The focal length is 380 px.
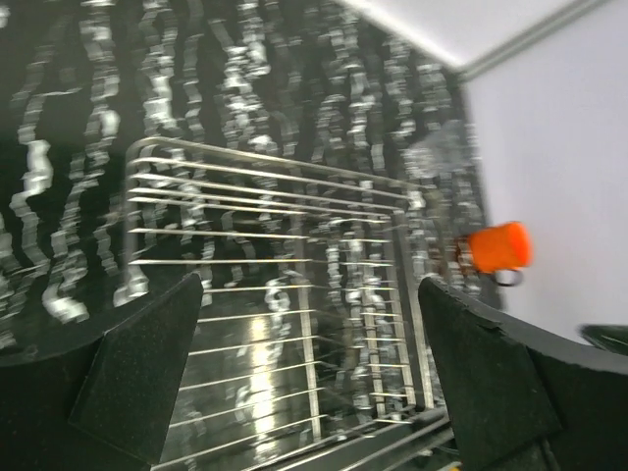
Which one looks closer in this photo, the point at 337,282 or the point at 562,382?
the point at 562,382

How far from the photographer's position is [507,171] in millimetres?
862

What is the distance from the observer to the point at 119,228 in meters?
0.371

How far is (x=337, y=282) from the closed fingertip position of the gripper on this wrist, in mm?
382

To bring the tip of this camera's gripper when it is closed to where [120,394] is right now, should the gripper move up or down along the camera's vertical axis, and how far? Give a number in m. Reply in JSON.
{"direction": "down", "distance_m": 0.017}

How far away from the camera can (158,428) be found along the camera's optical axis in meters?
0.111

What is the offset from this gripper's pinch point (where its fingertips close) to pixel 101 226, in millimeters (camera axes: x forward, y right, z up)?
(213, -202, 32)

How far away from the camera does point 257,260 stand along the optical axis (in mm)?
459

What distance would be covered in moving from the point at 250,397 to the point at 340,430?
0.452ft

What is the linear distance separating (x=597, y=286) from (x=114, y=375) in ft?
2.803

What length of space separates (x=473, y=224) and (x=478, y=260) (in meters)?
0.085

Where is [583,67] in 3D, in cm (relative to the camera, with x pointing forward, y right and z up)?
(75.9, 53.8, 34.5)

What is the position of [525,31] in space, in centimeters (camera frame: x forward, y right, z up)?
(83.8, 46.6, 46.0)

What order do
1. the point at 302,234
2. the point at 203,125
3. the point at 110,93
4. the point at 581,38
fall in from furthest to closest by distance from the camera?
the point at 581,38 → the point at 302,234 → the point at 203,125 → the point at 110,93

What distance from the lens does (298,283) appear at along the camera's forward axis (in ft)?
1.603

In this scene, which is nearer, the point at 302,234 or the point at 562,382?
the point at 562,382

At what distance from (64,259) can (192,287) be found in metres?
0.266

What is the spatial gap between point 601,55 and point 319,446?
868mm

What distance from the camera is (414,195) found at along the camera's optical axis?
2.249 ft

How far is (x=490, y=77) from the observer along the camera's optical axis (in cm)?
91.5

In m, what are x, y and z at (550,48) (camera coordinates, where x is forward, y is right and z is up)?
(0.810, 0.505, 0.409)

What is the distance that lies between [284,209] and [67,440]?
0.436 meters

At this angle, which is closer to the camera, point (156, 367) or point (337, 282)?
point (156, 367)

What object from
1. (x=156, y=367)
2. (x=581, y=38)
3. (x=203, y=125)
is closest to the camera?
(x=156, y=367)

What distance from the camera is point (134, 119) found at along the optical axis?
0.405 m

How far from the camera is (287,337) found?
1.512 feet

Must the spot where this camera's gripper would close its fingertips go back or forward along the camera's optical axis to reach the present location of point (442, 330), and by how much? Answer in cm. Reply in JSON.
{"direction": "back", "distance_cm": 2.1}
